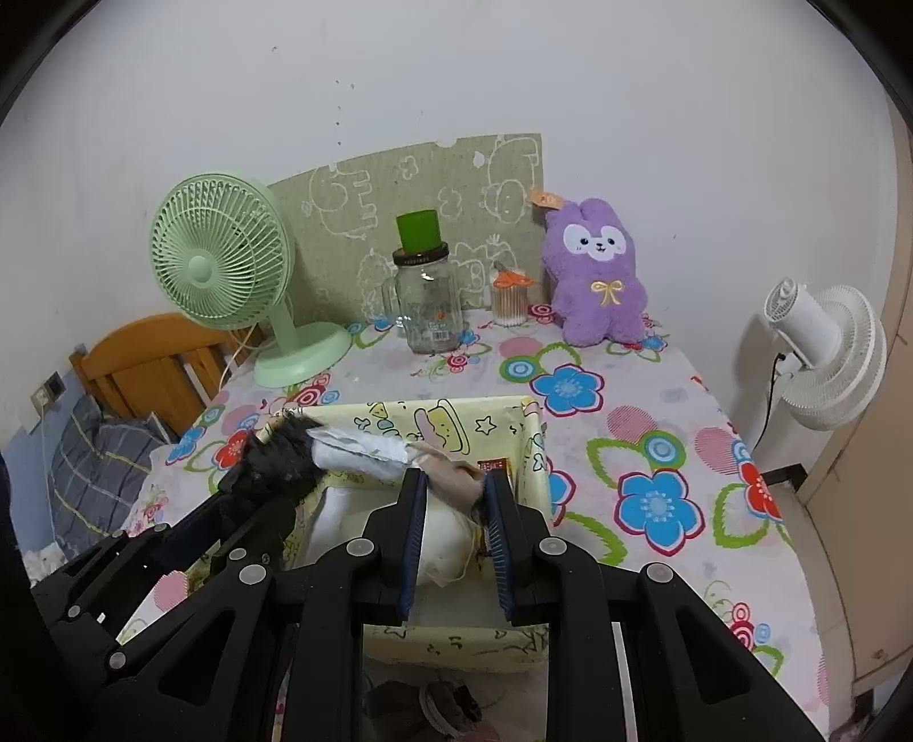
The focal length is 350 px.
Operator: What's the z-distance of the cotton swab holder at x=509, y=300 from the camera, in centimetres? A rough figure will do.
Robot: 48 centimetres
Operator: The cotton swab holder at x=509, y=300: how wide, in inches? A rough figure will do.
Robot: 2 inches
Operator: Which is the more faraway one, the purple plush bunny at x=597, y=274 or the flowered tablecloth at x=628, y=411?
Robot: the purple plush bunny
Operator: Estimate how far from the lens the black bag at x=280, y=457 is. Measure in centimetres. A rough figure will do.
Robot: 14 centimetres
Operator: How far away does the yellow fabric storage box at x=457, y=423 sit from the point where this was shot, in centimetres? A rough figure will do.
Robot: 23 centimetres
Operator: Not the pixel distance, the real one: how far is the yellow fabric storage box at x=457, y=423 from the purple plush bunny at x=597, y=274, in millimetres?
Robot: 300 millimetres
